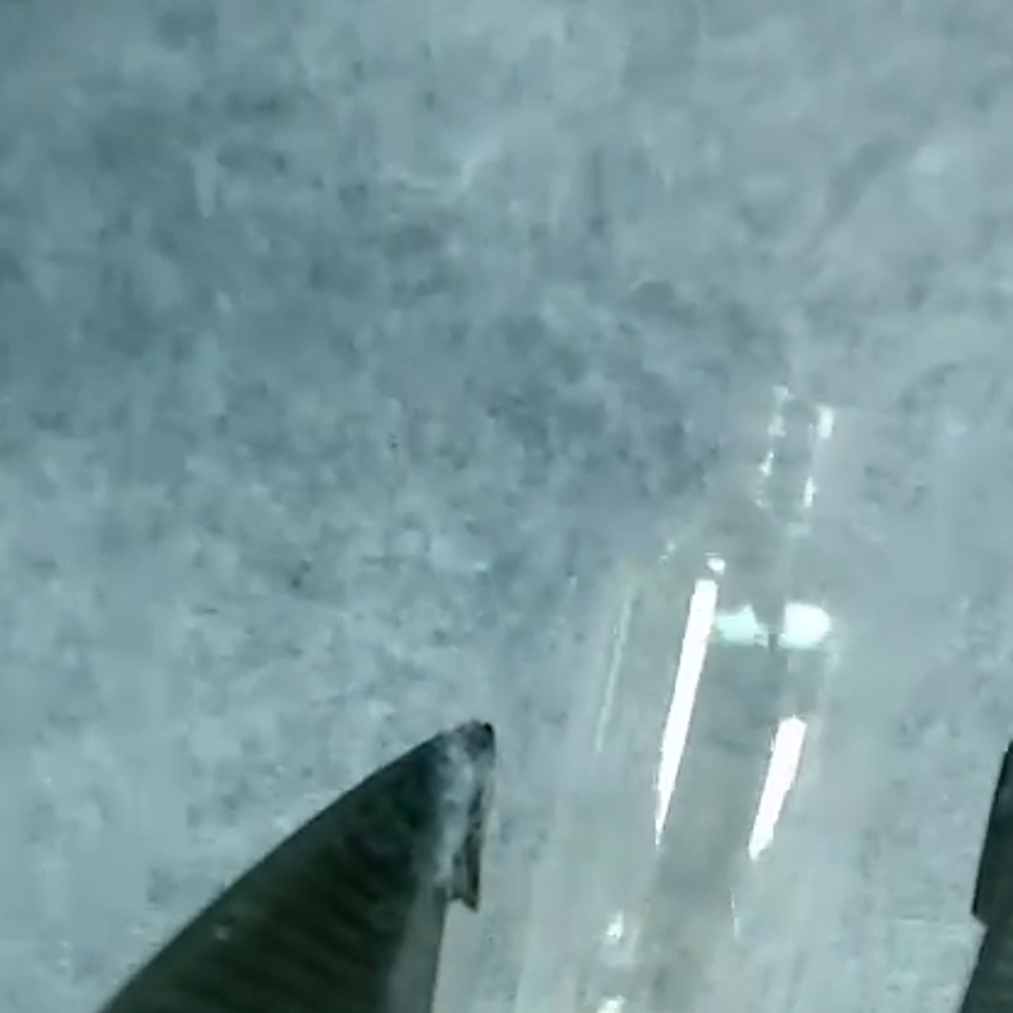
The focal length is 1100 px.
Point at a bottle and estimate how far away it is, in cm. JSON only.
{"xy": [693, 867], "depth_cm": 17.8}
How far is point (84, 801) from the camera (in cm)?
17.0
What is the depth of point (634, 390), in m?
0.16
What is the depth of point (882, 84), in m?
0.15
